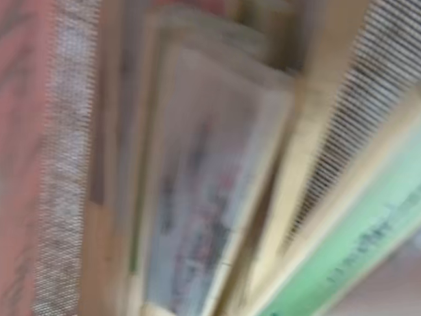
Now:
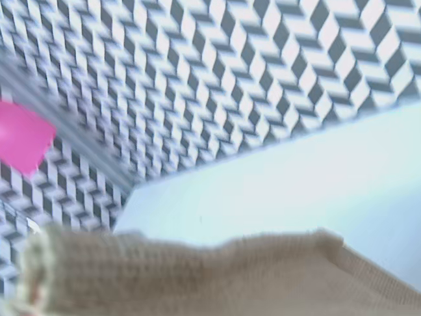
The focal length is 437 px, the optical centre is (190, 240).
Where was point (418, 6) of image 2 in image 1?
out of view
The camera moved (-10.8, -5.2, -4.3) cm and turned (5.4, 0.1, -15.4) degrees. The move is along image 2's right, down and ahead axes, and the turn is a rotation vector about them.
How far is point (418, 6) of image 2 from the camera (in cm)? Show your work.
Same point in image 1: out of view, so can't triangulate
Depth ≈ 38.6 cm
